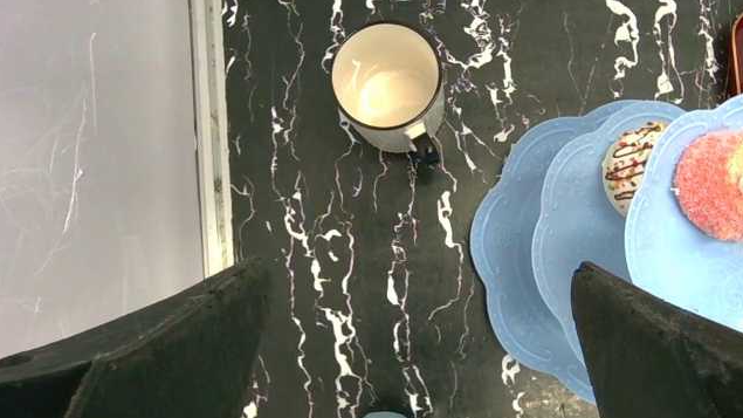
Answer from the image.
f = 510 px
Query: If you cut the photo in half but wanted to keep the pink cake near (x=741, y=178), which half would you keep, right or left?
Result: Right
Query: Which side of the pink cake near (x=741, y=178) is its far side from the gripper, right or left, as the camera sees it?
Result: Right
